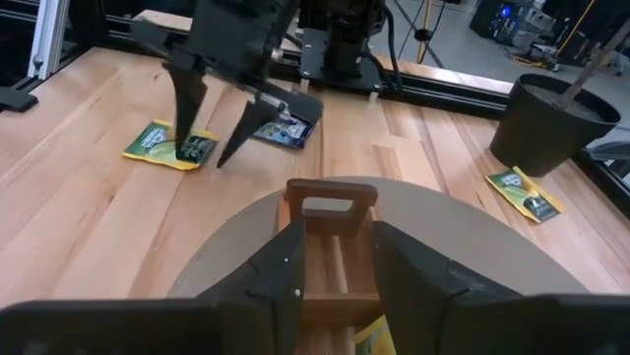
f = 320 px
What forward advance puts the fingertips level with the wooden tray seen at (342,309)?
approx. 6.4 cm
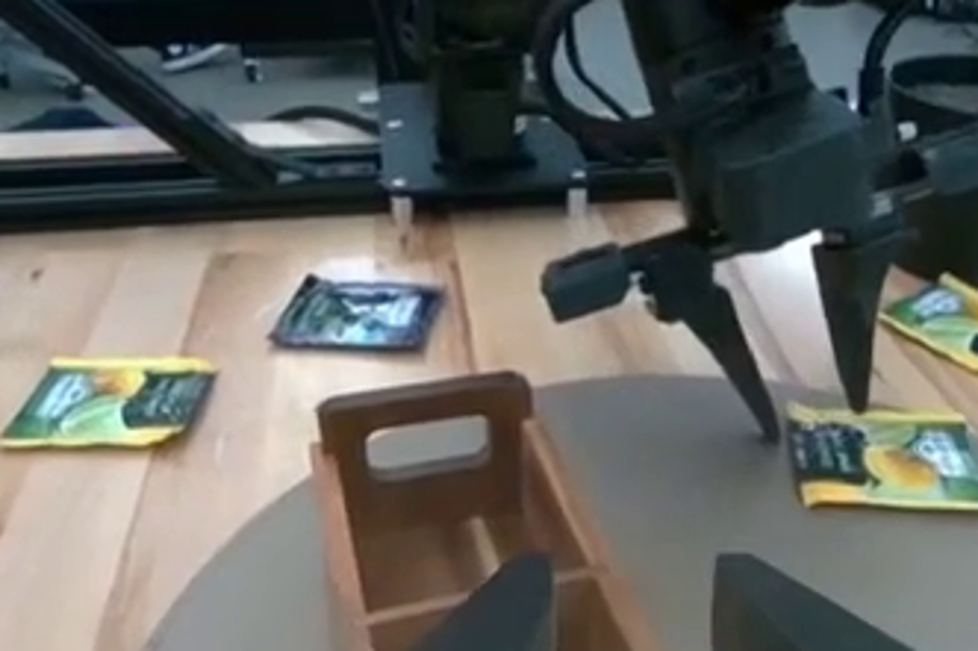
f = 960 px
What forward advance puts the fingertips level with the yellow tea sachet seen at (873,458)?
approx. 26.5 cm
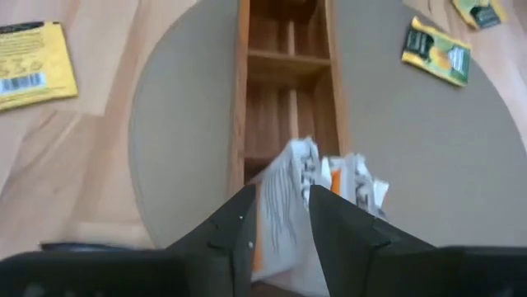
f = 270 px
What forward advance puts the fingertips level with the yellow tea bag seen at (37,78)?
approx. 11.3 cm
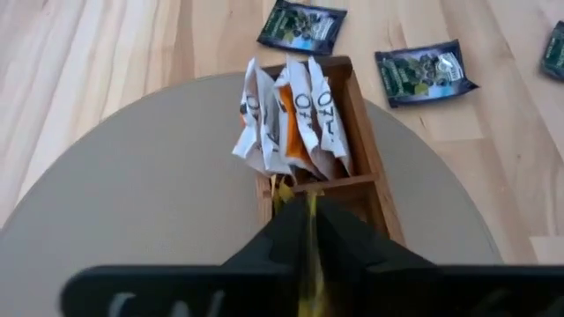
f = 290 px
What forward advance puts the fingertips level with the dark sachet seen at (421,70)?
approx. 16.9 cm
